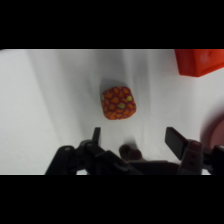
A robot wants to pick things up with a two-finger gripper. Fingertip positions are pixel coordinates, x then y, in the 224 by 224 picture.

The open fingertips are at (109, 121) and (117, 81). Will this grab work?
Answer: Yes

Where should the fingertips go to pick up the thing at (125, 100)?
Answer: [[96, 103], [139, 102]]

